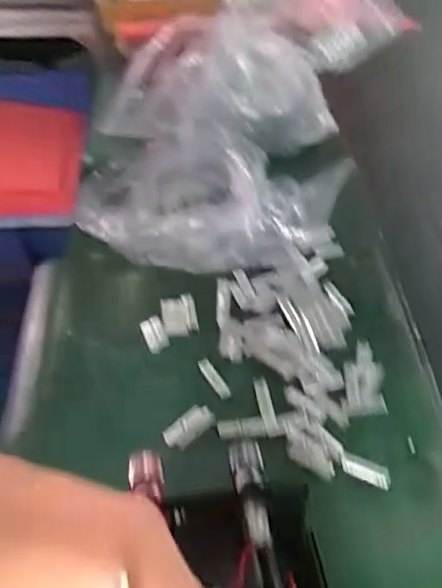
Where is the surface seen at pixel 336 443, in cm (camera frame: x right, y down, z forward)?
(7.7, 10.0, 34.8)

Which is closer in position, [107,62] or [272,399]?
[272,399]

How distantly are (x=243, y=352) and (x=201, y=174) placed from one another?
17.9 cm

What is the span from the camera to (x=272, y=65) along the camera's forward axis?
1.469ft

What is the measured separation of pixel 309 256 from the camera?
450 mm

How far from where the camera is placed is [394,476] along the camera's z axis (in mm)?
330

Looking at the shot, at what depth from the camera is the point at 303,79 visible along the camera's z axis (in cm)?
48.4

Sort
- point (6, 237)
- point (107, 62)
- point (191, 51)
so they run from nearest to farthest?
1. point (191, 51)
2. point (6, 237)
3. point (107, 62)

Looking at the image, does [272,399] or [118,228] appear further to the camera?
[118,228]

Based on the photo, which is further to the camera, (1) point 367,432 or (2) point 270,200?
(2) point 270,200

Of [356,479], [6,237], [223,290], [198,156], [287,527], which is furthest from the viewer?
[6,237]

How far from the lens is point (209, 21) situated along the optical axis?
48.8 cm

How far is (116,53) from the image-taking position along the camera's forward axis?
764 mm

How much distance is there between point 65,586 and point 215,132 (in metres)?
0.394

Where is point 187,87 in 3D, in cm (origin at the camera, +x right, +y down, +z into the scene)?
(-3.4, -21.2, 54.2)

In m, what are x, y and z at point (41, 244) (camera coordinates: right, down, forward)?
(-0.231, -0.063, 0.690)

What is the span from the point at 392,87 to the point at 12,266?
0.524 metres

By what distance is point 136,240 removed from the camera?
1.463ft

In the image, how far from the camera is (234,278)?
0.438 m

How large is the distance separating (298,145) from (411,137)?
0.212 metres

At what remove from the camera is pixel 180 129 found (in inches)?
21.36

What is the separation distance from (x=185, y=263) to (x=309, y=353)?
12.8 cm

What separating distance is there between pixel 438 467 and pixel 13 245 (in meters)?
0.569
